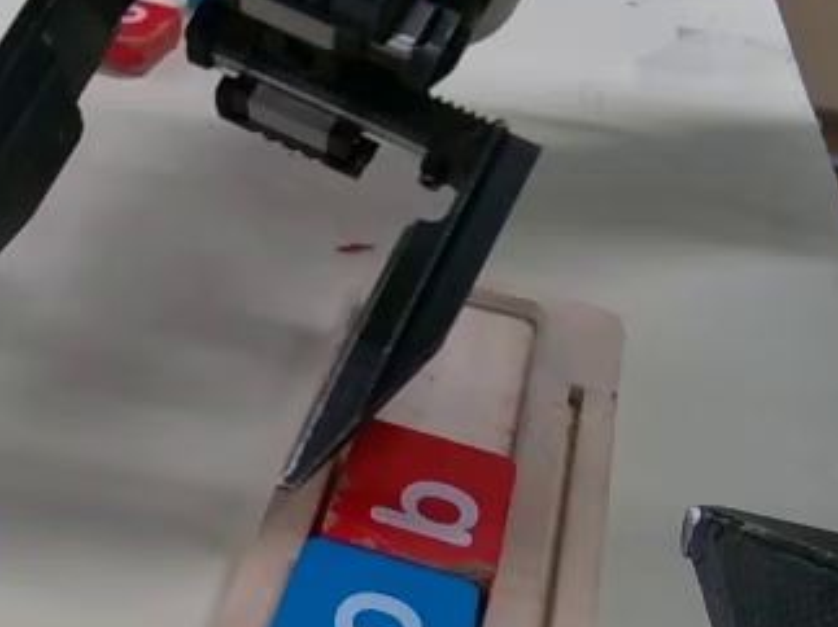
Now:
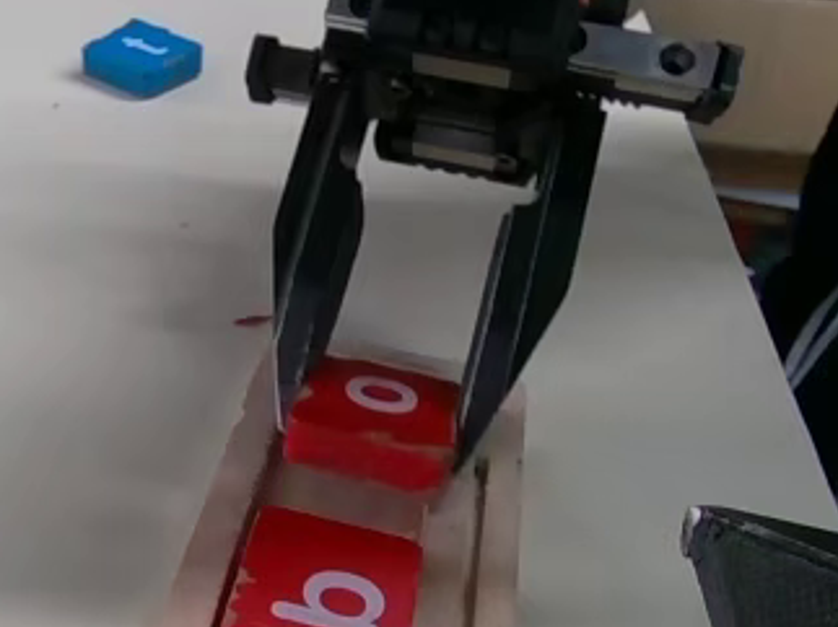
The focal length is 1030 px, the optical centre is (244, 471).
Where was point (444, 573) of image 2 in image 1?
[537, 492]
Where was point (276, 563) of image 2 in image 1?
[376, 471]
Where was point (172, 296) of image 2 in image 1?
[278, 222]
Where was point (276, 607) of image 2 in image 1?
[375, 511]
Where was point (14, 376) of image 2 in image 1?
[126, 289]
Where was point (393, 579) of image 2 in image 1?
[488, 492]
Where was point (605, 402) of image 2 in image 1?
[701, 344]
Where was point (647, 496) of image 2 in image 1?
[738, 434]
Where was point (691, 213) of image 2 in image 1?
[798, 166]
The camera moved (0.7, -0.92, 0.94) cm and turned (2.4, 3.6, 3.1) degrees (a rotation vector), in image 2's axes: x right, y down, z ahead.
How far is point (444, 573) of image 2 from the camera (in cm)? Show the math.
In image 1: (537, 492)
Lens distortion: small
Without the rotation = (537, 492) rotated by (-2.4, -3.6, -3.1) degrees = (470, 521)
Disparity in y = 521 - 573 = -52 px
Pixels from centre = 521 - 471 = 50 px
Depth = (focal length * move down - pixels from centre * move ahead) / disparity = (1030 * (-0.92) - 50 * 0.94) / (-52) = (-947.6 - 47) / (-52) = -994.6 / (-52) = 19.1 cm
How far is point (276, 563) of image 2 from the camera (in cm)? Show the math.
In image 1: (376, 471)
Lens distortion: small
Without the rotation = (376, 471) rotated by (-2.4, -3.6, -3.1) degrees = (312, 509)
Disparity in y = 509 - 563 = -54 px
Pixels from centre = 509 - 471 = 38 px
Depth = (focal length * move down - pixels from centre * move ahead) / disparity = (1030 * (-0.92) - 38 * 0.94) / (-54) = (-947.6 - 35.72) / (-54) = -983.32 / (-54) = 18.2 cm
